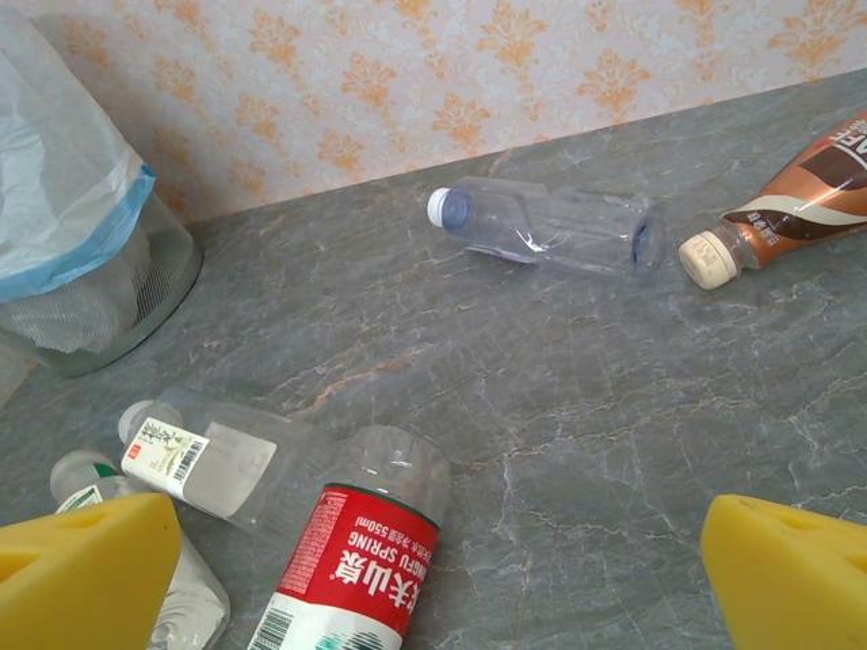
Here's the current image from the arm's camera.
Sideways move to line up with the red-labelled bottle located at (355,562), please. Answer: 38 mm to the left
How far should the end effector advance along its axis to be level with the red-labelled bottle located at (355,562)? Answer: 96 mm
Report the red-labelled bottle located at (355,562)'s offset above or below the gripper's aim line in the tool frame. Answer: 128 mm down
